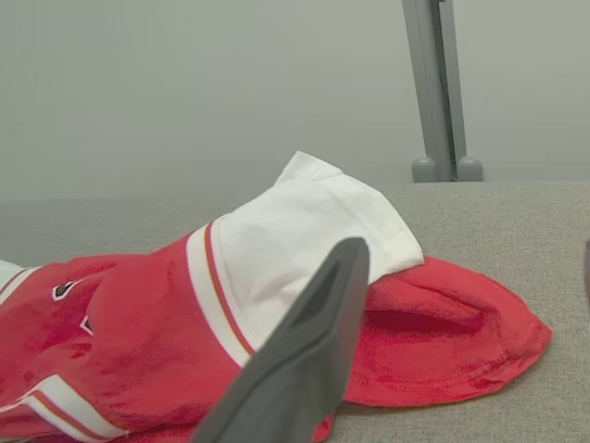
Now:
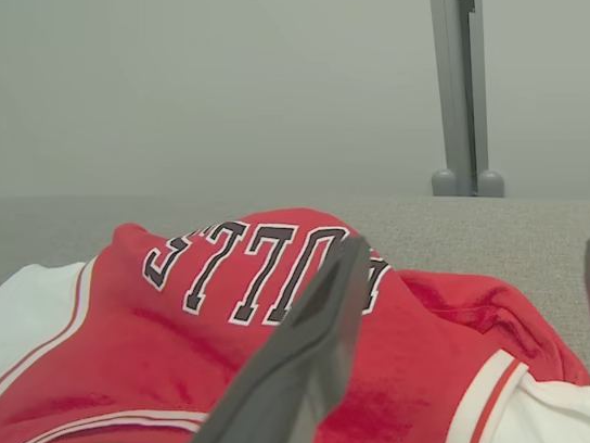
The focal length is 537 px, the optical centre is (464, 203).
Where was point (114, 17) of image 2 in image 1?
[87, 21]
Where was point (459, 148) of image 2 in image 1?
[436, 136]
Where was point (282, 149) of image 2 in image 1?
[262, 144]
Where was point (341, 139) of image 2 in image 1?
[320, 132]
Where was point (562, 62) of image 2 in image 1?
[532, 47]
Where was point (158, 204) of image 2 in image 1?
[142, 203]
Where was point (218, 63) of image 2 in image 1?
[194, 62]
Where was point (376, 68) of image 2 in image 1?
[351, 61]
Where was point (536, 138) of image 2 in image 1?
[511, 122]
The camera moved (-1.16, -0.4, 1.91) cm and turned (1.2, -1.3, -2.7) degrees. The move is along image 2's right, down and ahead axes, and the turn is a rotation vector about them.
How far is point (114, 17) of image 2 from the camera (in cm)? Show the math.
In image 1: (87, 21)
Lens distortion: small
Corrected for the turn = (87, 21) rotated by (-1.2, 1.3, 2.7) degrees = (116, 19)
Disparity in x = 116 - 114 = 2 px, too small to triangulate
Depth by eye ≈ 78.7 cm
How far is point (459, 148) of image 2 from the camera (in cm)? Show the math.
In image 1: (436, 136)
Lens distortion: small
Corrected for the turn = (436, 136) rotated by (-1.2, 1.3, 2.7) degrees = (451, 146)
Disparity in x = 451 - 459 = -8 px, too small to triangulate
Depth by eye ≈ 81.0 cm
